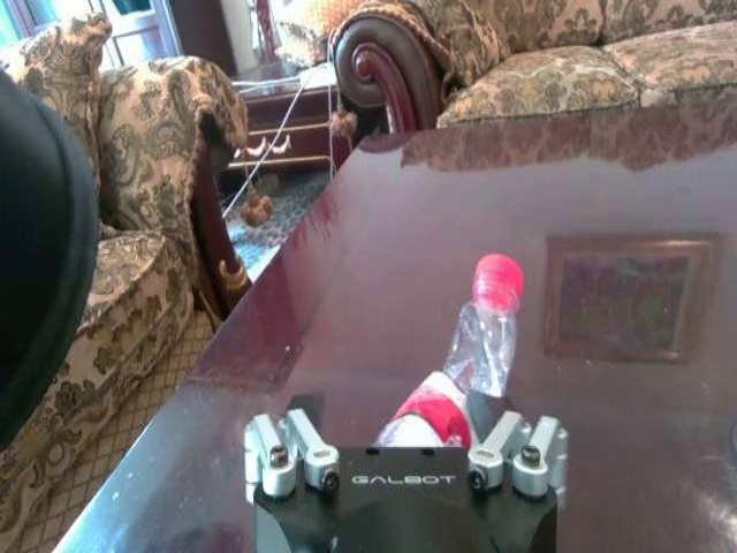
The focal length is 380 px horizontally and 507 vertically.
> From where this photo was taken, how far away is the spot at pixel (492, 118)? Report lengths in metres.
1.054 m from the camera.
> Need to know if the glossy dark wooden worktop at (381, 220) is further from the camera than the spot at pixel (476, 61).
no
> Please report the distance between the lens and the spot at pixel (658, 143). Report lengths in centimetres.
Its depth is about 52.9 cm.
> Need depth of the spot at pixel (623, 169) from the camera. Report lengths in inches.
About 19.3 in.
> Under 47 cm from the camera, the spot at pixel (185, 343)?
no
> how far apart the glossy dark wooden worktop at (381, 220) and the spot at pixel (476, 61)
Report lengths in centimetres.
approx 87.8 cm
